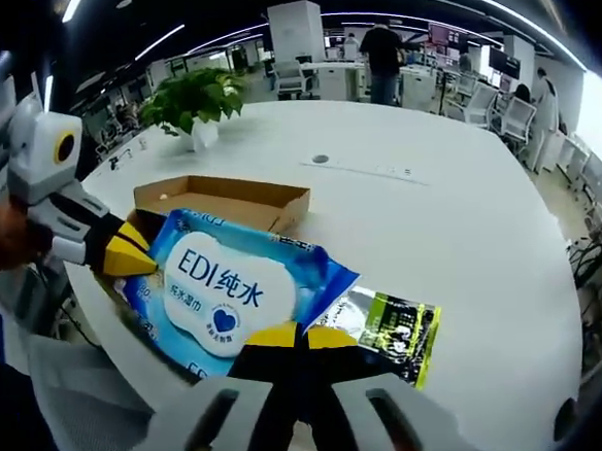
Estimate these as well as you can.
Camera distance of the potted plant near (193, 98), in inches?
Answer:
Close to 20.6 inches.
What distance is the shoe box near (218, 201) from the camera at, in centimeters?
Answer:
The shoe box near (218, 201) sits about 39.5 centimeters away.
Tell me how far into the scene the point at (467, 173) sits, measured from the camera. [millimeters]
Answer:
425 millimeters from the camera.
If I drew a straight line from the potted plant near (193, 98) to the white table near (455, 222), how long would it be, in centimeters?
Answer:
I'd say 75.2 centimeters.
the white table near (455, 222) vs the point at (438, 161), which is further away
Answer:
Farther: the point at (438, 161)
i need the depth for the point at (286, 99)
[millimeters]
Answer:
Around 3170 millimeters.
